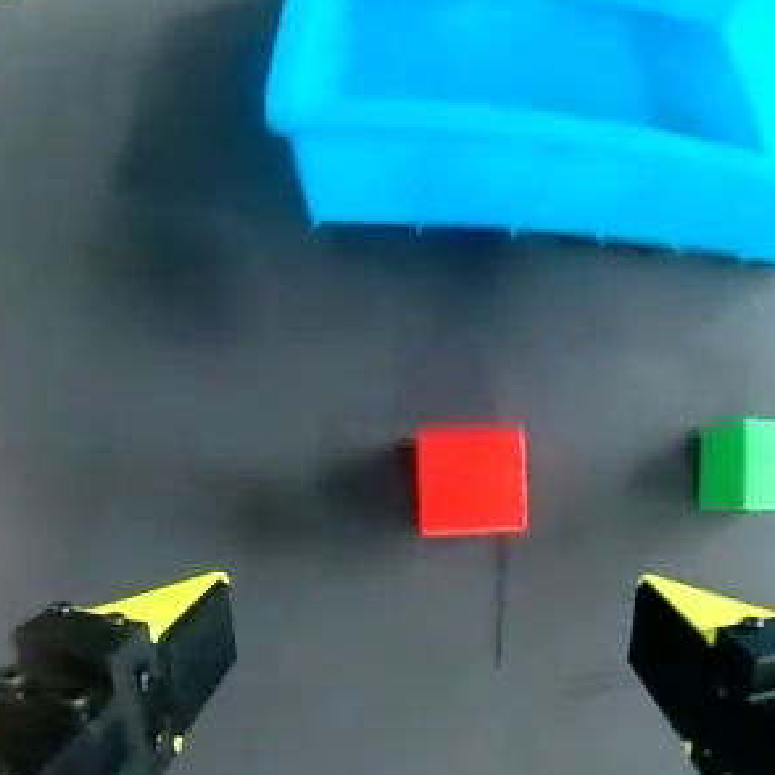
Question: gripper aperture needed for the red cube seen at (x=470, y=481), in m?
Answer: 0.032

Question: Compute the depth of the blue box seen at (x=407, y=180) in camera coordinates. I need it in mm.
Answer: 162

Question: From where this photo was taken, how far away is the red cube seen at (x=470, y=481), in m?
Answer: 0.151

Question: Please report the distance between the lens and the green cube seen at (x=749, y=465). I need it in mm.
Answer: 159

